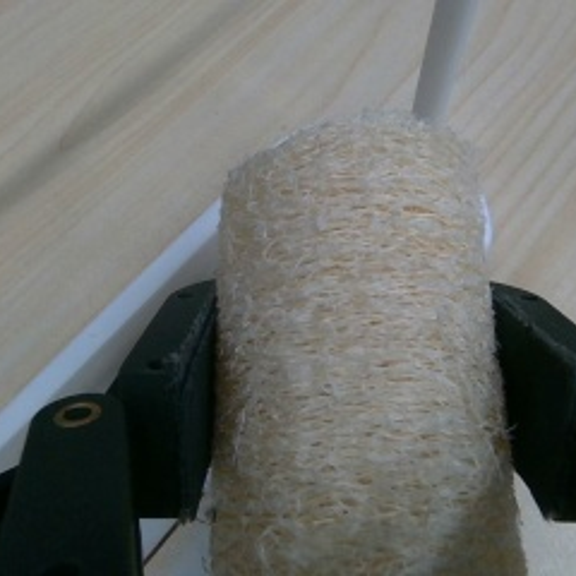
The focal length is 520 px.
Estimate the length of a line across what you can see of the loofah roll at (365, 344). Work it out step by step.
Real size ~ 3.6 cm
Edge pixels: (222, 346), (493, 343)
Apparent size = sqrt((493 - 222)**2 + (346 - 343)**2) = 271 px
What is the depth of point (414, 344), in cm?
6.1
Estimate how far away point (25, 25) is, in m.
0.181
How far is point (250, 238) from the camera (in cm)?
7.0
